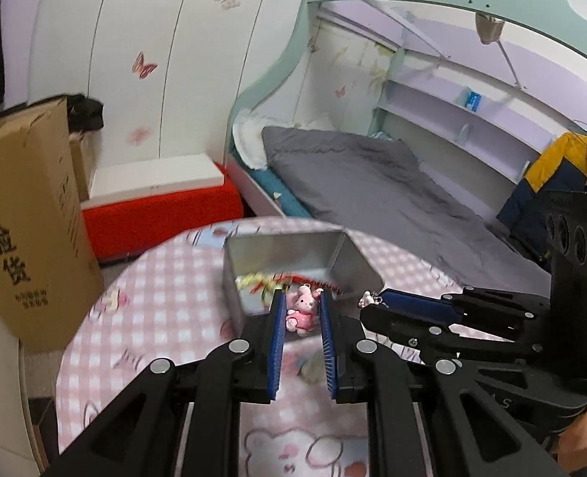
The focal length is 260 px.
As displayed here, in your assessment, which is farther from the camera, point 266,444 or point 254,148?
point 254,148

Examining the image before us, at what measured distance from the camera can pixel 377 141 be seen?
4.856 feet

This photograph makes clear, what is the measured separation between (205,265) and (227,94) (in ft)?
3.924

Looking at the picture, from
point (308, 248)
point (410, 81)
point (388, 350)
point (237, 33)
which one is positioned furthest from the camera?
point (410, 81)

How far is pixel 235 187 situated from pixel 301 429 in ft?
3.708

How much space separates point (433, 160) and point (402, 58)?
0.842 metres

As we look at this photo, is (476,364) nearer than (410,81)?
Yes

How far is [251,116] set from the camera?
1301mm

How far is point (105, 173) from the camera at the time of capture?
96.8cm

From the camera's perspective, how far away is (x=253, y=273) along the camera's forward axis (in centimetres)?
29.6

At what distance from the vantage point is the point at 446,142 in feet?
4.670

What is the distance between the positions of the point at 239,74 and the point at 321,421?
141.0cm

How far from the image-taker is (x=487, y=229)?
1.017 meters

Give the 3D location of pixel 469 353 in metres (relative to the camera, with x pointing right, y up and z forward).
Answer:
(0.081, -0.055, 0.092)

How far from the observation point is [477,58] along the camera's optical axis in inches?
40.50

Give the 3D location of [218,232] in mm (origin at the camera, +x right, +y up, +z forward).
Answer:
(-103, 9, 350)

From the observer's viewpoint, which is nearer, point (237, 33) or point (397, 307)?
point (397, 307)

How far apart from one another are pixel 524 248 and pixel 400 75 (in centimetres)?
147.7

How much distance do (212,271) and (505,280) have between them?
1023 millimetres

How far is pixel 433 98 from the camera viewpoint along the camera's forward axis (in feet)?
4.512

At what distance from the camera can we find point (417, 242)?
84.3cm

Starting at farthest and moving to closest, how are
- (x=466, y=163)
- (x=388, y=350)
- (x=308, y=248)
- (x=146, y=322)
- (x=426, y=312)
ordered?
(x=466, y=163)
(x=308, y=248)
(x=146, y=322)
(x=426, y=312)
(x=388, y=350)

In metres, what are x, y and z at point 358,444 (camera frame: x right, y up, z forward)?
(0.055, -0.181, 0.168)
